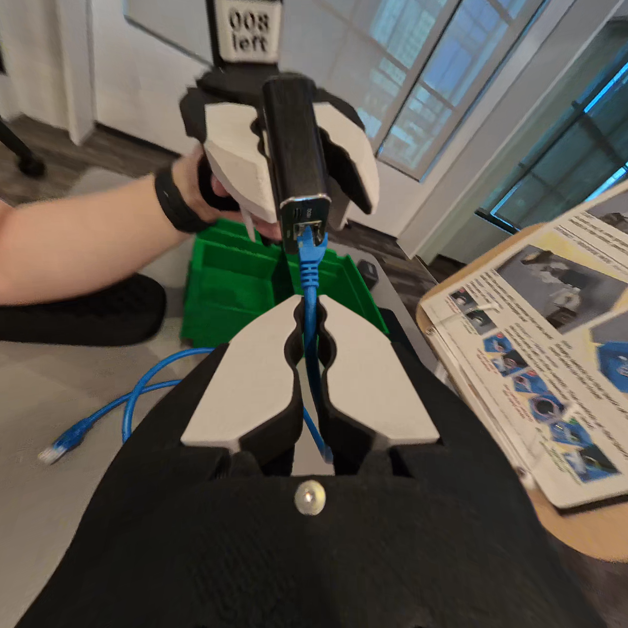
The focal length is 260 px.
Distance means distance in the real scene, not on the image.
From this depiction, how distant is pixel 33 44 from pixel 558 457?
297.3cm

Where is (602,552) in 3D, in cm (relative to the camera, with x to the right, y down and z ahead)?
(25.8, 21.3, 23.6)

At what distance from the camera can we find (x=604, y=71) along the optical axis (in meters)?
2.803

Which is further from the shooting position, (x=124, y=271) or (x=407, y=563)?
(x=124, y=271)

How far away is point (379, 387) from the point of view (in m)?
0.078

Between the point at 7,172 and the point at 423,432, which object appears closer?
the point at 423,432

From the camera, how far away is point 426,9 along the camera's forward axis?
7.016 ft

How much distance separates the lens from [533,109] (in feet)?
7.952

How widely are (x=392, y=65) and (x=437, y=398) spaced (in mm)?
3255

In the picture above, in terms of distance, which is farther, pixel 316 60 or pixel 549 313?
pixel 316 60

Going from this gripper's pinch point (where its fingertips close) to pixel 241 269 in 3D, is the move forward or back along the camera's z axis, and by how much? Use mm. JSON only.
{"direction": "forward", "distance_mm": 361}

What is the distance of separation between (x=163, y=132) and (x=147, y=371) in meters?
2.746

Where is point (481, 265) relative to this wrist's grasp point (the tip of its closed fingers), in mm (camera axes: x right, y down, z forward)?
(258, -67, 258)

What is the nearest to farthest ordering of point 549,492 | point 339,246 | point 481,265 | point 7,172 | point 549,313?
1. point 549,492
2. point 549,313
3. point 481,265
4. point 339,246
5. point 7,172

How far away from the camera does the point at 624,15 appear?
2.043m

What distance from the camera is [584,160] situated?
139.80 inches

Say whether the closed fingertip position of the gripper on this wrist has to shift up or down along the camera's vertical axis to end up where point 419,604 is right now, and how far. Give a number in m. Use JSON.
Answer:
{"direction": "down", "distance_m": 0.049}

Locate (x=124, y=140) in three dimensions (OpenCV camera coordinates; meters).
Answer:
(-1.596, -1.464, 2.219)

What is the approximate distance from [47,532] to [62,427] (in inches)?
3.23

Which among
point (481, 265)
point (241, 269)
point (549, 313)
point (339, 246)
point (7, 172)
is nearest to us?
point (549, 313)

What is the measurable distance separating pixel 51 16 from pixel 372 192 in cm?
271.3

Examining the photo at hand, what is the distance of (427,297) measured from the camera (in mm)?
439

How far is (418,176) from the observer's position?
10.304 feet

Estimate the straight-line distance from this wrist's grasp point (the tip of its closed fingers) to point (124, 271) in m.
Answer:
0.252

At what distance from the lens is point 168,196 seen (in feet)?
0.820

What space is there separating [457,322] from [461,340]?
29mm

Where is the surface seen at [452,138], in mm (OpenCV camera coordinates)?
(1504, -1908, 2860)
